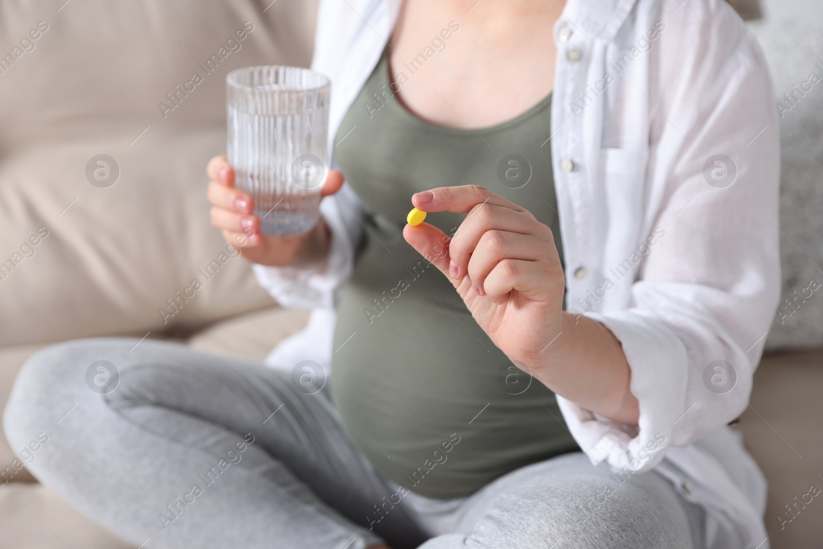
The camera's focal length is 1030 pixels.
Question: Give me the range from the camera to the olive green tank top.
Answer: Around 44.7 inches.

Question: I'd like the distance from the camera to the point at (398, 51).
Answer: Around 46.8 inches.

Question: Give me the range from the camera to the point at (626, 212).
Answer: Around 41.8 inches.

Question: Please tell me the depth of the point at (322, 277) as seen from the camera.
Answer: Around 50.4 inches.

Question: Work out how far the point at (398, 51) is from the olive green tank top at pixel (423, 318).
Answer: Around 12.3 inches.

